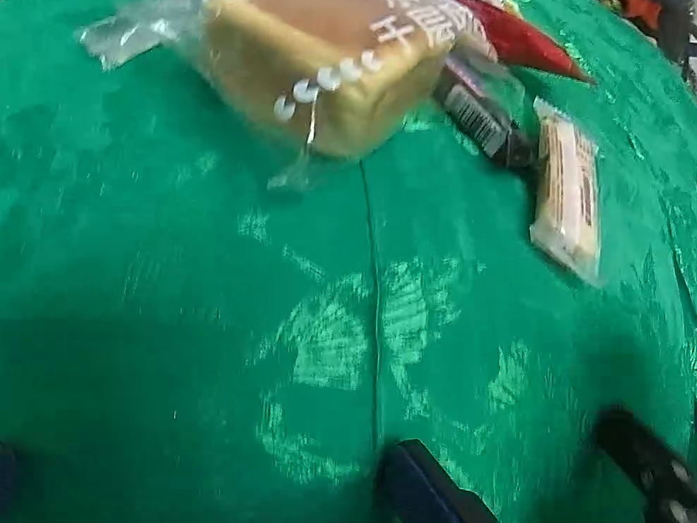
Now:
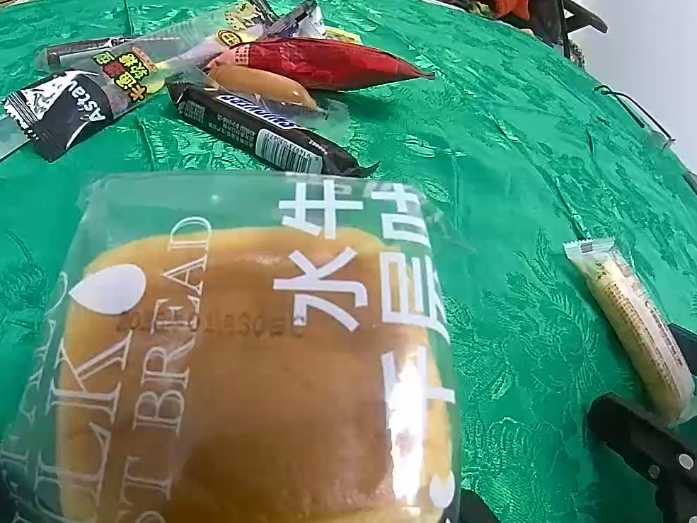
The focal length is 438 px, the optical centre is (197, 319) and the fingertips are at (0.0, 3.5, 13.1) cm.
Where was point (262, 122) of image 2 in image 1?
[458, 79]
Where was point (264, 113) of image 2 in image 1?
[461, 70]
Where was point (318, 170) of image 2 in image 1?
[497, 142]
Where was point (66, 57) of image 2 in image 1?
out of view
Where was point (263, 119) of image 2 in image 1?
[460, 77]
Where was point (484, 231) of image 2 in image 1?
[609, 235]
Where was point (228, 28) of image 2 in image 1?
out of view
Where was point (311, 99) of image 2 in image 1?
[498, 68]
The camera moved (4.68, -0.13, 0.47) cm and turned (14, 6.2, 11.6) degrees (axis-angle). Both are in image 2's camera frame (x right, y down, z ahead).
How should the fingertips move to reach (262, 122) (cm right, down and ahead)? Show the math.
Match in image 1: (458, 79)
Lens distortion: too large to triangulate
Depth by eye ≈ 17.6 cm
Right of the camera ≈ 2.8 cm
Down from the camera ≈ -8.6 cm
Offset = (right, down, depth) − fingertips = (2.8, -8.6, 17.6) − (0.0, 3.5, 13.1) = (2.8, -12.1, 4.5) cm
If I closed now, would that point be between the fingertips? no
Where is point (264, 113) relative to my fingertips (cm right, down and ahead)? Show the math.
Match in image 1: (461, 70)
Lens distortion: too large to triangulate
Depth by eye ≈ 17.9 cm
Right of the camera ≈ 3.0 cm
Down from the camera ≈ -9.2 cm
Offset = (right, down, depth) − fingertips = (3.0, -9.2, 17.9) − (0.0, 3.5, 13.1) = (3.0, -12.7, 4.8) cm
If I closed now, would that point be between the fingertips? no
